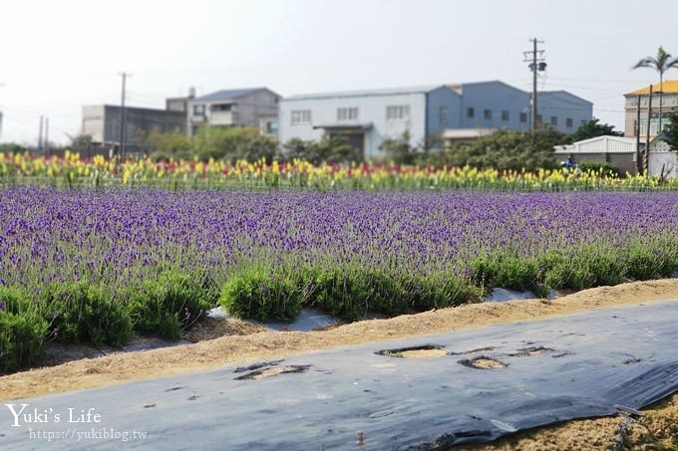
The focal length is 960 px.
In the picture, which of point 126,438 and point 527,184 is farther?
point 527,184

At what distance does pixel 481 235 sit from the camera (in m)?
11.0

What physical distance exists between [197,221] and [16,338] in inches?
165

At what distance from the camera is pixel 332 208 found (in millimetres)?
12703

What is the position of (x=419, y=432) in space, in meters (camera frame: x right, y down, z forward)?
(0.33, 0.86, 3.99)

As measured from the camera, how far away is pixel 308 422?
3.95 meters

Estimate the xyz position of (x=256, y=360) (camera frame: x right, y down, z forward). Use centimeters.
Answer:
(-48, 80, 568)

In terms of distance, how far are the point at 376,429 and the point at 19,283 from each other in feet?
11.6

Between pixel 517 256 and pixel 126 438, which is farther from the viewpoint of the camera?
pixel 517 256

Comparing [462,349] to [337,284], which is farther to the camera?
[337,284]

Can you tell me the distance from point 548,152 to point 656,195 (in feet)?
22.2

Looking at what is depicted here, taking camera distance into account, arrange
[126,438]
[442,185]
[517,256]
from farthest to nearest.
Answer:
[442,185], [517,256], [126,438]

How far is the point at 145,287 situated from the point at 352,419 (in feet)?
10.7

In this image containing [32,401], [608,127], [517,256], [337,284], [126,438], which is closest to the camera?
[126,438]

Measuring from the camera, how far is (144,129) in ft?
244

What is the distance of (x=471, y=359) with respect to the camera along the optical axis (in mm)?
5414

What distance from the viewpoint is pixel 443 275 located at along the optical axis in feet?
29.0

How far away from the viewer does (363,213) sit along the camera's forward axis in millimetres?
12062

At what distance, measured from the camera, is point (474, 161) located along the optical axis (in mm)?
33938

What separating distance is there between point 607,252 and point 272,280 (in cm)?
535

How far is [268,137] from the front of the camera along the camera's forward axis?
55.3 m

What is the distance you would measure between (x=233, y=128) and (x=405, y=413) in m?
59.7

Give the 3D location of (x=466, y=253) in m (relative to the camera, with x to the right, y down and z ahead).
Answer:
(1.29, 0.28, 9.78)
